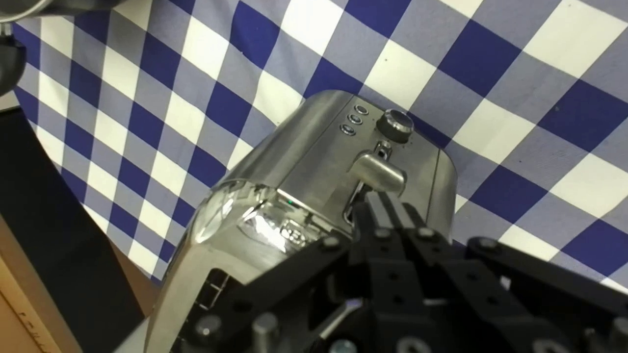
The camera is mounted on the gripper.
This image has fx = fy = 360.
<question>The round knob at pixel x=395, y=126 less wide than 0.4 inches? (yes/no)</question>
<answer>No.</answer>
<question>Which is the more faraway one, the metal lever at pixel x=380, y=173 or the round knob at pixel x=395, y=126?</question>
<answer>round knob</answer>
